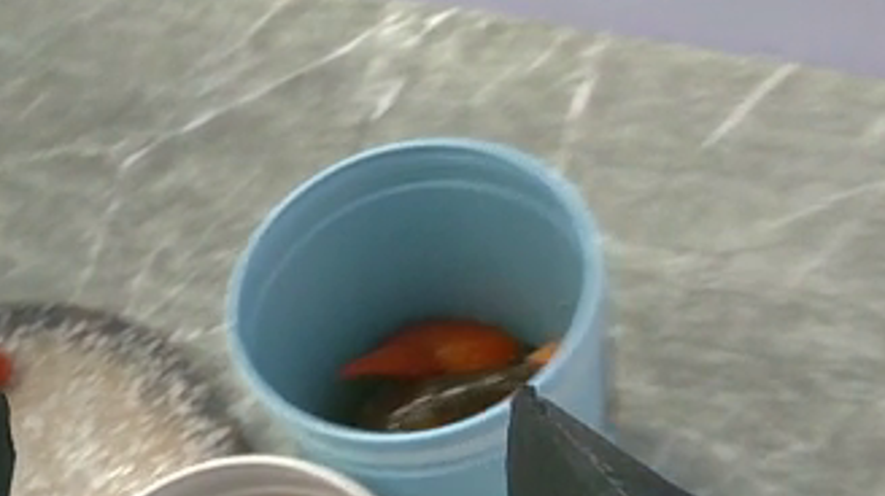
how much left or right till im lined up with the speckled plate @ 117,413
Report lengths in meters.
0.075 left
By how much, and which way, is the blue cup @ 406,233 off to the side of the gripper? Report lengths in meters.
0.043 right
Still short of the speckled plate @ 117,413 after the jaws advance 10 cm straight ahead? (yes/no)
Yes.
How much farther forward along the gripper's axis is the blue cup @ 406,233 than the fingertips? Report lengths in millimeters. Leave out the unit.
162
